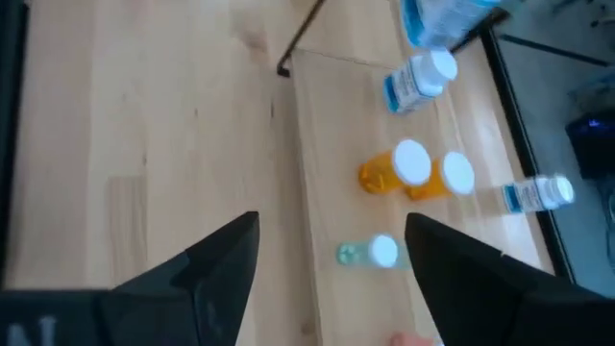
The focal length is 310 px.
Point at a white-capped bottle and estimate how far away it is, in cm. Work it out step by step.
Location: (415, 85)
Edges: (406, 63), (433, 98)
Size in pixels = √((433 − 406)² + (98 − 63)²) = 44 px
Real size ≈ 5.2 cm
Depth = focal length × real size / size in pixels = 310 × 5.2 / 44 = 36.6 cm
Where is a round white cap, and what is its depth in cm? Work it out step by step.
Location: (410, 157)
Edges: (411, 139), (411, 185)
Size in pixels = 185 − 139 = 46 px
Real size ≈ 4.6 cm
Depth = focal length × real size / size in pixels = 310 × 4.6 / 46 = 31.0 cm
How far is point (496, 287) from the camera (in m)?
0.065
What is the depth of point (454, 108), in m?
0.534
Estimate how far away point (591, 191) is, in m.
2.298
